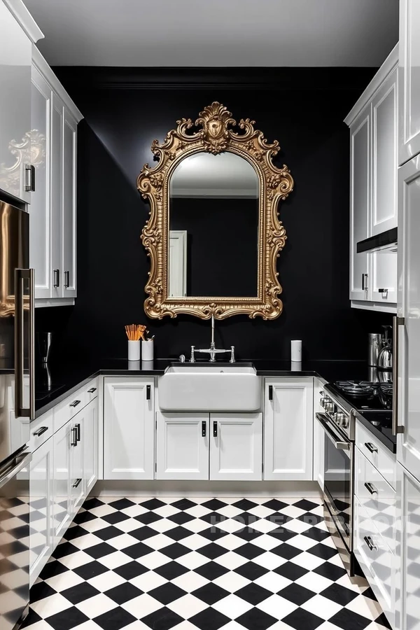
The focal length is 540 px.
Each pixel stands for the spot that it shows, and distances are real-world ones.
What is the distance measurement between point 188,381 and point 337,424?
3.39 ft

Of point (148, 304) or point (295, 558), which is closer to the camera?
point (295, 558)

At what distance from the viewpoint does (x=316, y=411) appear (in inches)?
137

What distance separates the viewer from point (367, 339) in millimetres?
3848

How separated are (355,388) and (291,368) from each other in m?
0.93

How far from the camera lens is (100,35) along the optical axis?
3.32 m

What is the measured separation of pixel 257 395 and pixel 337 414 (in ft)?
2.47

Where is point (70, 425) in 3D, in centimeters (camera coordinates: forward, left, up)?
(279, 73, -58)

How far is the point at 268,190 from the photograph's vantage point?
386 cm

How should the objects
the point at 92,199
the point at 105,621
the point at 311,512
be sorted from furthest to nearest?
the point at 92,199
the point at 311,512
the point at 105,621

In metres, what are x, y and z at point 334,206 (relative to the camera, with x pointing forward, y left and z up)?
(3.90, -0.91, 0.79)

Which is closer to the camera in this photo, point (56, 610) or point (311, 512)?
point (56, 610)

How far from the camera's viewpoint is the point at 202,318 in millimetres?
3887

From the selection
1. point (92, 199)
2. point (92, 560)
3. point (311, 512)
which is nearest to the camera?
point (92, 560)

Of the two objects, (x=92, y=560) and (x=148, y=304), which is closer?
(x=92, y=560)

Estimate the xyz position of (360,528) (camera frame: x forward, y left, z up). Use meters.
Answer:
(2.34, -0.66, -0.94)

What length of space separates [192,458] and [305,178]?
2.14m

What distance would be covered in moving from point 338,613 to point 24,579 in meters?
1.28

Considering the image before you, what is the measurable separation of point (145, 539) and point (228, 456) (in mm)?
801

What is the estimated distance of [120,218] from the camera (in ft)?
12.8

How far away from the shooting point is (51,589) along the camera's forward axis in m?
2.40

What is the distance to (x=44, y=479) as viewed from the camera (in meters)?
2.37

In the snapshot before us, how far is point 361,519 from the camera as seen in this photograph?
2.34m
